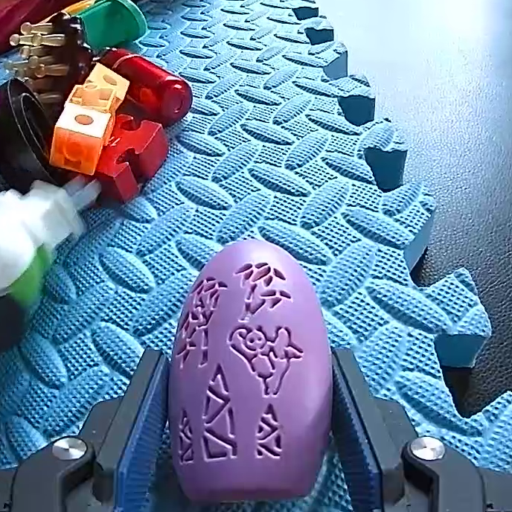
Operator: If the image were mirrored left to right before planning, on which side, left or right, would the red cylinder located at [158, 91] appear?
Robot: right
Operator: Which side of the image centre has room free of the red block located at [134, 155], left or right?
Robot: right
